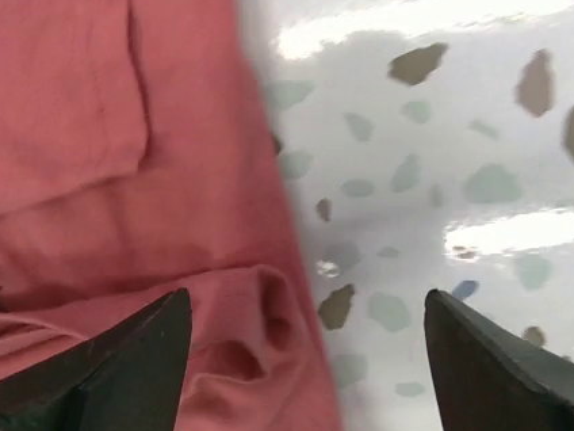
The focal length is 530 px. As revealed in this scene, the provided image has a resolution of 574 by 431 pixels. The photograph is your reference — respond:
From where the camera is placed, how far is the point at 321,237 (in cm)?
19.7

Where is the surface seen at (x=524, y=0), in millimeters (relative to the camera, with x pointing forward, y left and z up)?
(168, -76, 68)

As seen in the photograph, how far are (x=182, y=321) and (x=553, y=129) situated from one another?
136mm

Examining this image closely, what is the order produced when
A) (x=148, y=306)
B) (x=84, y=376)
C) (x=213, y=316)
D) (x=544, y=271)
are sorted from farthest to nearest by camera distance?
(x=544, y=271) > (x=213, y=316) > (x=148, y=306) > (x=84, y=376)

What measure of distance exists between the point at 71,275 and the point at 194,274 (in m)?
0.05

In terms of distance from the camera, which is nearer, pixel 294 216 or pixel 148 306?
pixel 148 306

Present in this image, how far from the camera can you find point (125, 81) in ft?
0.61

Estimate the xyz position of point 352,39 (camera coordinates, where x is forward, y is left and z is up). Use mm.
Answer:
(178, -22, 58)

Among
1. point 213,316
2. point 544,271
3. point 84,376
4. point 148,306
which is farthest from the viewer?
point 544,271

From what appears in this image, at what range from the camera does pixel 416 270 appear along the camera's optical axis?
0.641 feet

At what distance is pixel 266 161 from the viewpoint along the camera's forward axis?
7.42 inches

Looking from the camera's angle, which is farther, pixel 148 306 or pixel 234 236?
pixel 234 236

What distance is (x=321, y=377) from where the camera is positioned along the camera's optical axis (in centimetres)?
19.7

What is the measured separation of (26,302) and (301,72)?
134 mm

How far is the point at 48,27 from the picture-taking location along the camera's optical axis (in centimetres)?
18.7

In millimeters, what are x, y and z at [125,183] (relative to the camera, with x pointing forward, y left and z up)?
(194, 58, 11)

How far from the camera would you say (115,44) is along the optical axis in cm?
18.4

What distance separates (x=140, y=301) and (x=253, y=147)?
0.07m

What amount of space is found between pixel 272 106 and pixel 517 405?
0.13m

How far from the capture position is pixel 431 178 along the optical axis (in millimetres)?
186

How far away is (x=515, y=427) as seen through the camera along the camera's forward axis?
8.1cm

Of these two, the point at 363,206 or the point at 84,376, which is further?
the point at 363,206

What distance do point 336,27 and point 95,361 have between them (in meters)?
0.13
